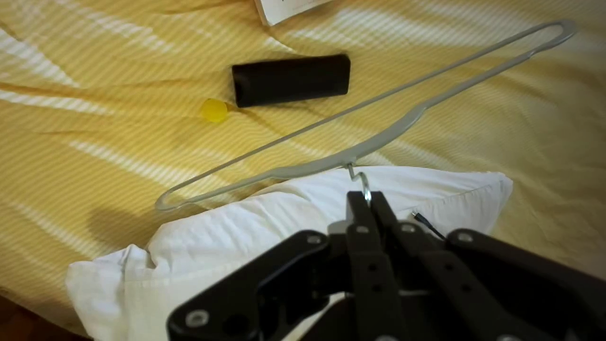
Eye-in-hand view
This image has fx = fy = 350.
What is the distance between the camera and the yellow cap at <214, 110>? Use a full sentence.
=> The estimated depth of the yellow cap at <214, 110> from the camera is 18.1 inches.
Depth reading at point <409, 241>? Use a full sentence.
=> The estimated depth of point <409, 241> from the camera is 4.7 inches.
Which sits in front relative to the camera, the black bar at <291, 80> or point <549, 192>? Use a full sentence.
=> Depth-wise, of the black bar at <291, 80> and point <549, 192>, the nearer is the black bar at <291, 80>.
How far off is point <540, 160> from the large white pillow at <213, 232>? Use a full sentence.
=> The distance of the large white pillow at <213, 232> from point <540, 160> is about 23.9 inches.
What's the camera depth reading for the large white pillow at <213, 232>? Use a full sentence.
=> Looking through the camera, the large white pillow at <213, 232> is about 17.9 inches away.
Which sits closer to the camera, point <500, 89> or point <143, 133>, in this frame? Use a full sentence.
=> When point <500, 89> and point <143, 133> are compared by distance to the camera, the closer is point <143, 133>.
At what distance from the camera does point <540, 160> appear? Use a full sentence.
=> The estimated depth of point <540, 160> from the camera is 25.9 inches.
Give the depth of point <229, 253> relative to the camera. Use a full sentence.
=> Point <229, 253> sits 17.3 inches from the camera.
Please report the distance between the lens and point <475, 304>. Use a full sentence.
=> Looking through the camera, point <475, 304> is about 3.2 inches away.
